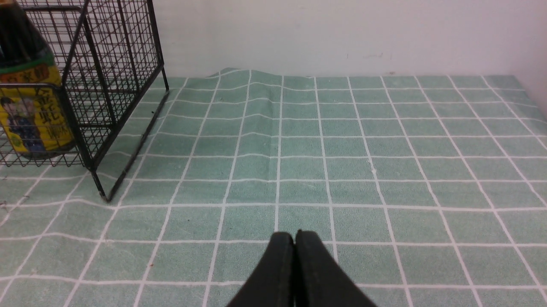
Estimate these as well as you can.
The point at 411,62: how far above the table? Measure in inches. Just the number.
0.7

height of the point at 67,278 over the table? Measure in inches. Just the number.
0.0

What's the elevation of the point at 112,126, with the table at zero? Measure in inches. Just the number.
1.8

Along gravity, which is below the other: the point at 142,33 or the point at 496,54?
point at 496,54

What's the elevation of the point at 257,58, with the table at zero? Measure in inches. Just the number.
1.0

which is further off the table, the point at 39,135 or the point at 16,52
point at 16,52

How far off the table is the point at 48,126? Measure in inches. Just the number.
3.0

